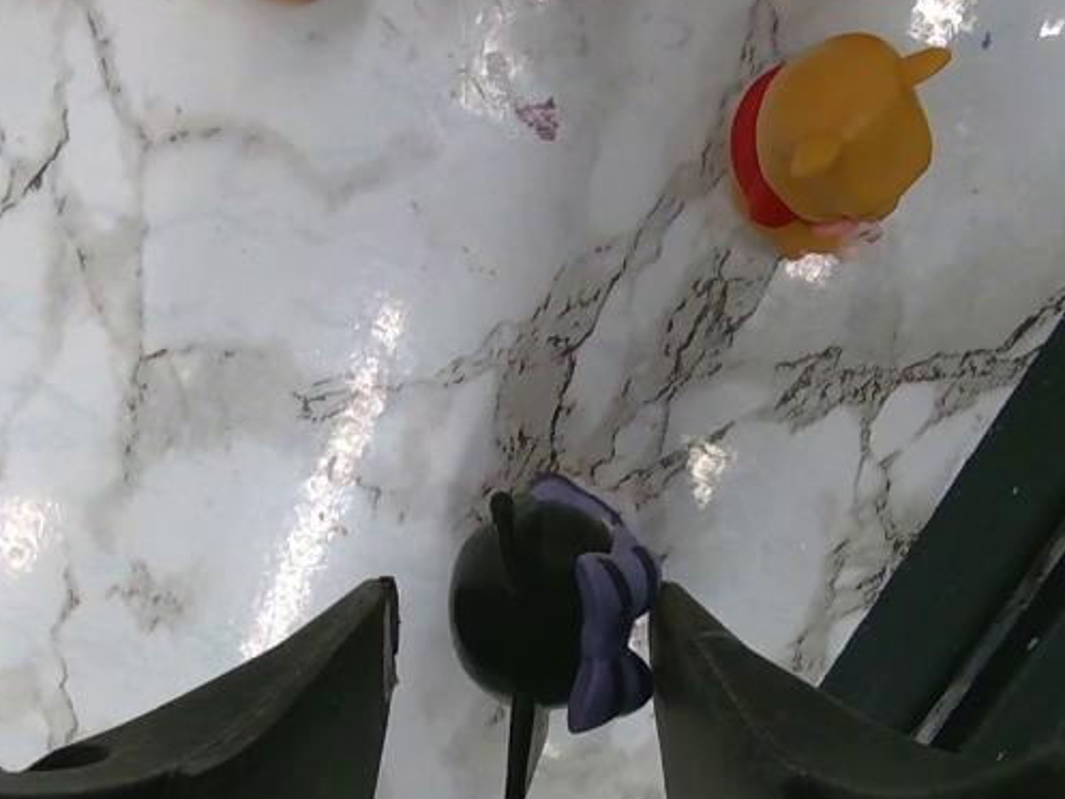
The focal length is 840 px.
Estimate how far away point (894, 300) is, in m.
0.17
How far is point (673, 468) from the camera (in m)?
0.17
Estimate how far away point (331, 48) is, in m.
0.15
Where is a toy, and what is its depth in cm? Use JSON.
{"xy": [830, 127], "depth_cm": 11.6}
